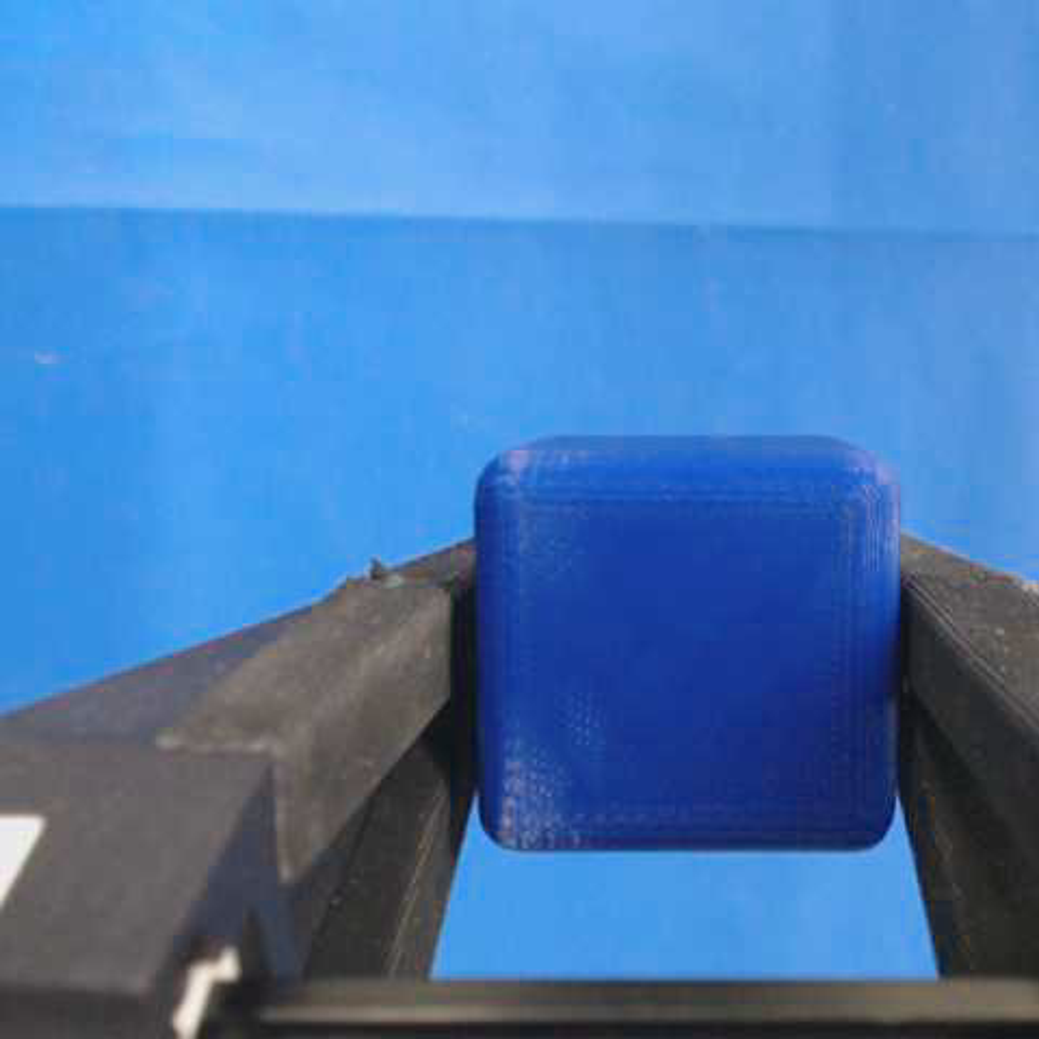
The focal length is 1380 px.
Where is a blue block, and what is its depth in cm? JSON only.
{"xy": [687, 641], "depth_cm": 13.2}
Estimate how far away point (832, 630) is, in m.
0.13
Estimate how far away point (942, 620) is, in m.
0.13
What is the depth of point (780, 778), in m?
0.13
